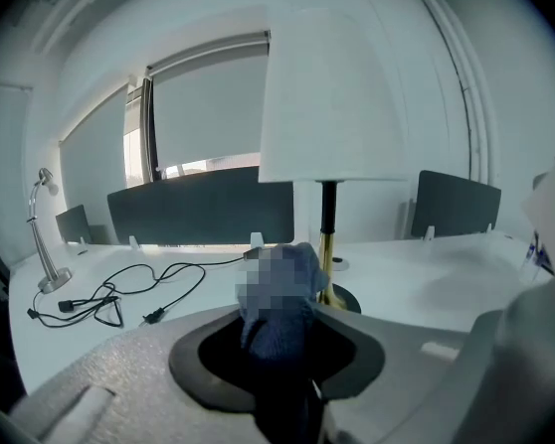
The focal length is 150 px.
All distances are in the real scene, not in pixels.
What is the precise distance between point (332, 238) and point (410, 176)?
626 mm

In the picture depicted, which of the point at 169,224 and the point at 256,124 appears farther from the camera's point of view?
the point at 256,124

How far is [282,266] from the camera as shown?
9.7 cm

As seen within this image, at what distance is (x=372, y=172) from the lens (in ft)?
0.303

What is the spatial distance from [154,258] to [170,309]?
0.309m

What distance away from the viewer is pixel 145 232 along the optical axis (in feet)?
1.612

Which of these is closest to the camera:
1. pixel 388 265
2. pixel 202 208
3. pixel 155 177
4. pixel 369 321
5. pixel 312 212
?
pixel 369 321

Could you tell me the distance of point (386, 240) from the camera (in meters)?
0.569

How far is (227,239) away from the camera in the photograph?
18.80 inches

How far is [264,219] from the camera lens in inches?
17.85

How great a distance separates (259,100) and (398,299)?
90.7 cm

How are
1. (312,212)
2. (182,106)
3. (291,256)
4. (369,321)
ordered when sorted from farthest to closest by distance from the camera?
1. (182,106)
2. (312,212)
3. (291,256)
4. (369,321)

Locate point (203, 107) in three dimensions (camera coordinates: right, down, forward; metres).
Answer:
(-0.385, -0.602, 0.638)

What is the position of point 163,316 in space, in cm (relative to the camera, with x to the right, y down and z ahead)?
(-21.3, 17.3, 20.9)

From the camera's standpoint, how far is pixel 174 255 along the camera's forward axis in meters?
0.457

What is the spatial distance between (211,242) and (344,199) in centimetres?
50.4

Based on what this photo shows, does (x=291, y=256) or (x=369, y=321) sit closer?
(x=369, y=321)

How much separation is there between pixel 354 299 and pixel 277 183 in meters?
0.343

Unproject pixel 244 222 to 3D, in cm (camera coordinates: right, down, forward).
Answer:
(-10.3, 0.3, 45.9)

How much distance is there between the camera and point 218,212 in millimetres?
453

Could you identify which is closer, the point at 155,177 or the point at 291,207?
the point at 291,207

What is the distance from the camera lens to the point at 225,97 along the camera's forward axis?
0.622m

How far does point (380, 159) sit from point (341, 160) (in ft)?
0.106
